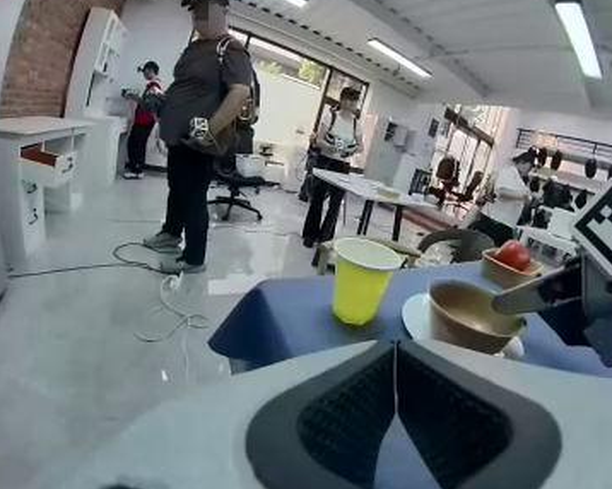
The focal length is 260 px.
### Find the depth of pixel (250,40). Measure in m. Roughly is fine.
3.8 metres

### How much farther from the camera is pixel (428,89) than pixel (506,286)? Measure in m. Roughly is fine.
3.9 metres

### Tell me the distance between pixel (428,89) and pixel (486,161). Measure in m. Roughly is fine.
2.0 metres

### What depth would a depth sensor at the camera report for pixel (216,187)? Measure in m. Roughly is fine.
3.7 metres

